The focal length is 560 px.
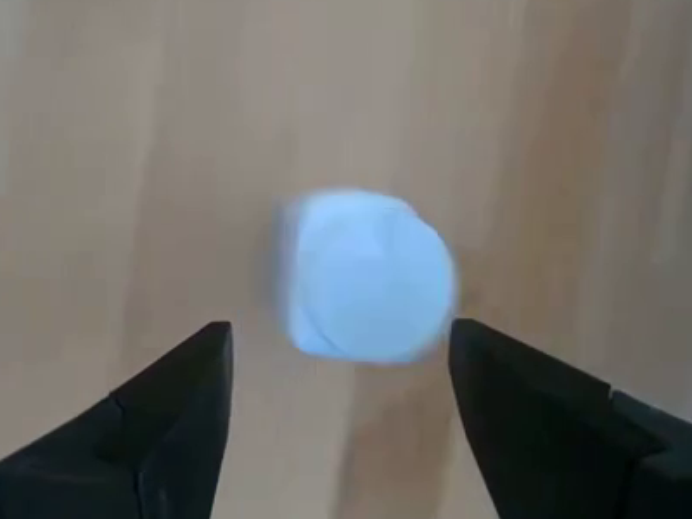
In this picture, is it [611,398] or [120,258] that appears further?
[120,258]

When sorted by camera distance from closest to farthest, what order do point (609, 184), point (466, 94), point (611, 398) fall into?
point (611, 398), point (466, 94), point (609, 184)

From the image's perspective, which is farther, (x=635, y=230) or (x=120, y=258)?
(x=635, y=230)

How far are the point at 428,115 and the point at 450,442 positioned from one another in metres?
0.137

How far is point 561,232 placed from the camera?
24.9 centimetres

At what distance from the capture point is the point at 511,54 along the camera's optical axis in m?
0.236

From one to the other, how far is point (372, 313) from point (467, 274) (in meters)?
0.109

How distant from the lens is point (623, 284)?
10.18 inches

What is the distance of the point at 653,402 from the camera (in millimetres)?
267

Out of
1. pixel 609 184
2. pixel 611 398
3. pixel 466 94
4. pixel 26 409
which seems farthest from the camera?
pixel 609 184

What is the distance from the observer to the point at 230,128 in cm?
20.8

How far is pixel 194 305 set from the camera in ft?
0.687

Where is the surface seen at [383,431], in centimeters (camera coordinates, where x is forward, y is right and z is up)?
(23.4, 1.5, -7.1)

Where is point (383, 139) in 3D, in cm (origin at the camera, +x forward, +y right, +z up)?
(22.4, 1.4, 4.8)

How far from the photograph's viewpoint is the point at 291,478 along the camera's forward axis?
0.737ft

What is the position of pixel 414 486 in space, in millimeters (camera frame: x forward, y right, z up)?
(239, 28, -96)

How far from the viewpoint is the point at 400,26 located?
0.223m

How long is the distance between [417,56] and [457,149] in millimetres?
41

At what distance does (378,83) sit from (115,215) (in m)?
0.114

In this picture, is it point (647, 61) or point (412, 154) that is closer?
point (412, 154)

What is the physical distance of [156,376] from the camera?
0.255 feet

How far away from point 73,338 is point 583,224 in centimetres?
21.5

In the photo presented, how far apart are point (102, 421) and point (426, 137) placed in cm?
18.9
